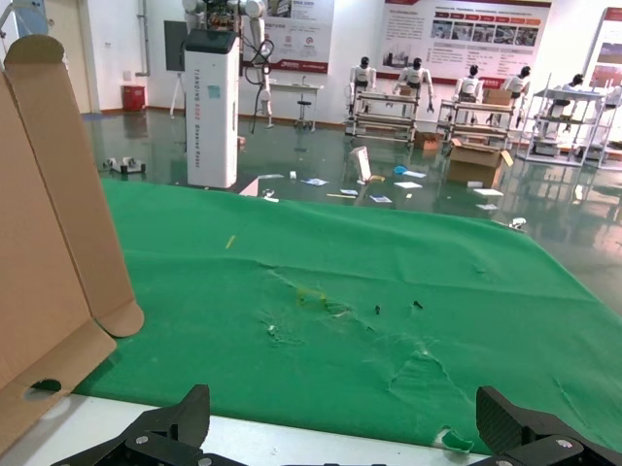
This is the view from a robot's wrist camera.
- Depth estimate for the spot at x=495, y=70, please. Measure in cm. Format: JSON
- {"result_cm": 697.4}
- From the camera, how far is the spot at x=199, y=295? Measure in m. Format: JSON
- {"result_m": 0.462}
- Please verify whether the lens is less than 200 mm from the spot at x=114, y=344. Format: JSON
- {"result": false}
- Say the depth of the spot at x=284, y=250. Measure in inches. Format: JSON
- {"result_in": 24.0}
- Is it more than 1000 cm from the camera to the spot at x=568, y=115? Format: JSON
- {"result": false}
